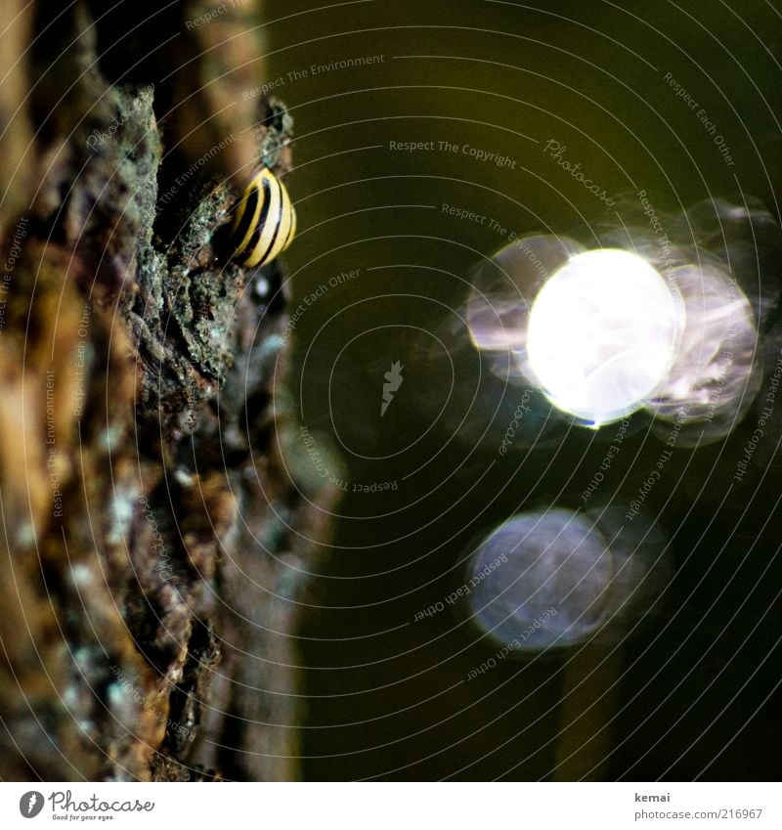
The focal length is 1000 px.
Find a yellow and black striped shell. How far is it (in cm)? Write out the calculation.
Position in the image: (263, 221)
Opposite edges: (253, 265), (273, 174)
Span in pixels = √((273 - 253)² + (265 - 174)²) = 93 px
Real span ≈ 1.8 cm
Distance = focal length · real span / span in pixels = 1000 · 1.8 / 93 = 19.4 cm
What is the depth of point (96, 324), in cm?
18.5
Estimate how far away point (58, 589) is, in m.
0.18
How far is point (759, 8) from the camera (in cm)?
20.4
